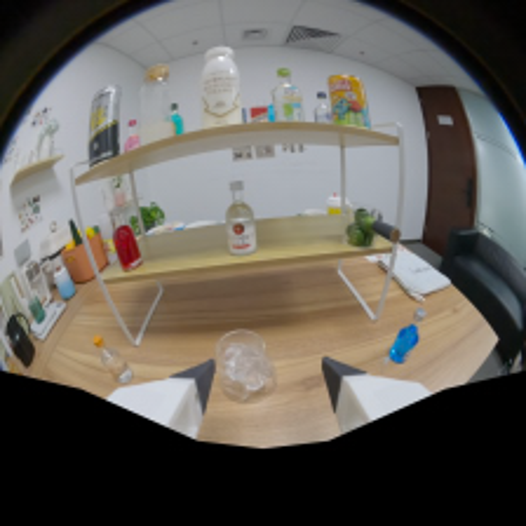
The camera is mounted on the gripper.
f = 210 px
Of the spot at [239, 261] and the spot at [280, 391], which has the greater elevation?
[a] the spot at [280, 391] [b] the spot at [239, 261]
[b]
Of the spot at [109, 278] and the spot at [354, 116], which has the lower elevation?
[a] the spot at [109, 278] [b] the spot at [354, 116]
[a]
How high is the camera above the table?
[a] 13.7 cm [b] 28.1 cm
[b]
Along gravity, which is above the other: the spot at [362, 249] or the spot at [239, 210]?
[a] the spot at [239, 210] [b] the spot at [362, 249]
[a]
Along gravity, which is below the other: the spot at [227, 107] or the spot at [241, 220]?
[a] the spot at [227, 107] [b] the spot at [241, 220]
[b]
